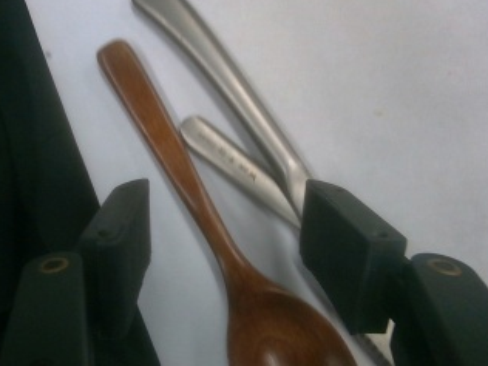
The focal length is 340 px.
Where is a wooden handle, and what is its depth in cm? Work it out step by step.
Pixel: (119, 62)
Edge pixels: (108, 44), (242, 273)
Size in pixels = √((242 − 108)² + (273 − 44)²) = 265 px
Real size ≈ 11.2 cm
Distance = focal length × real size ÷ size in pixels = 340 × 11.2 ÷ 265 = 14.4 cm
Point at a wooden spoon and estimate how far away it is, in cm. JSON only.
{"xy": [281, 335], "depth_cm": 11.6}
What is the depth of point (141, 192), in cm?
9.6
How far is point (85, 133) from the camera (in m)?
0.15
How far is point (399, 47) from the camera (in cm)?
14.0
